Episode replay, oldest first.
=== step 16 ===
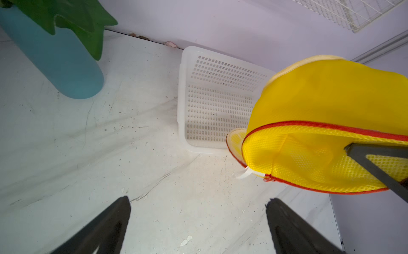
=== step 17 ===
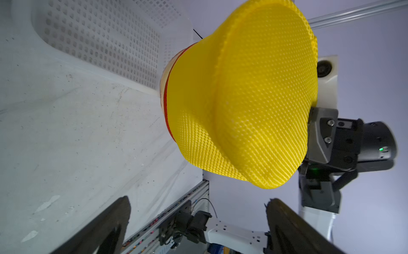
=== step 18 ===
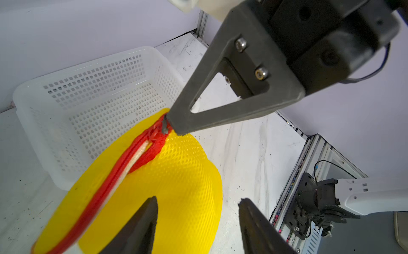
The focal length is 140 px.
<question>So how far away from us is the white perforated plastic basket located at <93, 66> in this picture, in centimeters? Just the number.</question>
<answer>38.0</answer>
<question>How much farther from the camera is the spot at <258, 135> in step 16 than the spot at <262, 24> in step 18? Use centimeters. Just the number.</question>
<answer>10.7</answer>
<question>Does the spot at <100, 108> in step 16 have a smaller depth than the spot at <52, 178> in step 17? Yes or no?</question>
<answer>No.</answer>
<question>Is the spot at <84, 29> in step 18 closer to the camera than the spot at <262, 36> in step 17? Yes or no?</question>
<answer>No.</answer>
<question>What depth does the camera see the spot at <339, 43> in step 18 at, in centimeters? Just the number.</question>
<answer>6.2</answer>
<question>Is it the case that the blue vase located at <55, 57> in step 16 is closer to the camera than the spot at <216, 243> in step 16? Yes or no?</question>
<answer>Yes.</answer>
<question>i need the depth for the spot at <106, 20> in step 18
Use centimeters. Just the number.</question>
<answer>40.9</answer>
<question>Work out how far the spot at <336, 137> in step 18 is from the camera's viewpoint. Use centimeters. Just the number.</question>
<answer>58.6</answer>
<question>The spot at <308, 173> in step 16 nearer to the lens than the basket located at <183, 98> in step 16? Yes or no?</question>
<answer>Yes.</answer>
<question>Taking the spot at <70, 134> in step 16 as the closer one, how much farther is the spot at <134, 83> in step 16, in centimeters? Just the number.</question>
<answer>8.1</answer>
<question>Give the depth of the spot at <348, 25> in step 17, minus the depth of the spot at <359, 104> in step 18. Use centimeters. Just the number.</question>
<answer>8.4</answer>
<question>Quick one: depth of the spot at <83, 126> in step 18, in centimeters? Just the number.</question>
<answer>40.4</answer>
